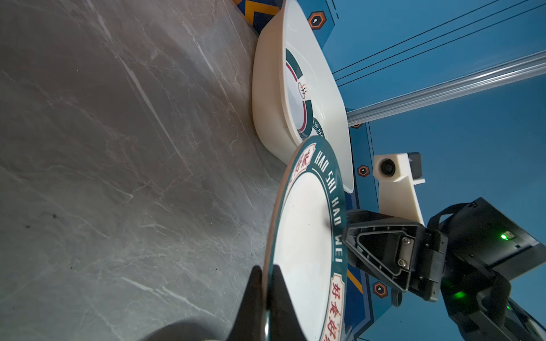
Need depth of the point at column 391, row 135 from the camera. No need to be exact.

Maybe 73cm.

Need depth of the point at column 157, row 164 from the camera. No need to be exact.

Maybe 21cm.

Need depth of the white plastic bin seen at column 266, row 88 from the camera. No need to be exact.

Maybe 33cm.

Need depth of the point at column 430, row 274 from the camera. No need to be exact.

Maybe 18cm.

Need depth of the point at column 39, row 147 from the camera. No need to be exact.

Maybe 14cm.

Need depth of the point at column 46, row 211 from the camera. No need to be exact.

Maybe 14cm.

